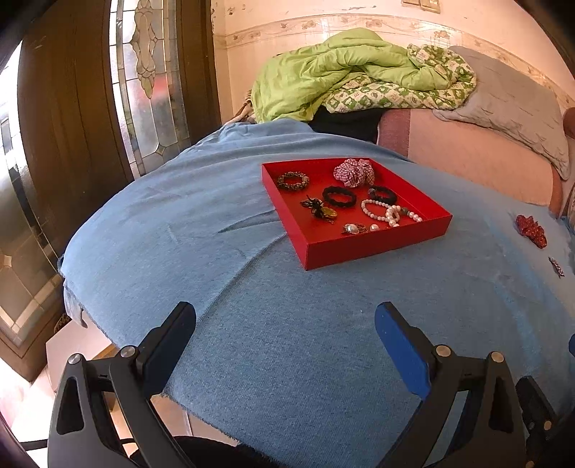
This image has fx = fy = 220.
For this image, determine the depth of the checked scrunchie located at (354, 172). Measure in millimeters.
The depth is 367 millimeters.

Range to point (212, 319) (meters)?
The camera is 0.183 meters from point (212, 319).

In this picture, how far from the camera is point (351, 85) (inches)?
23.7 inches from the camera.

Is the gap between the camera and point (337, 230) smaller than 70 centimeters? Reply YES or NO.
YES

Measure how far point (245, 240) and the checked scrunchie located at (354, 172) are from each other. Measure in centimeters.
Close to 23.3 centimeters.

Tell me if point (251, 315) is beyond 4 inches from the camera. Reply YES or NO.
YES

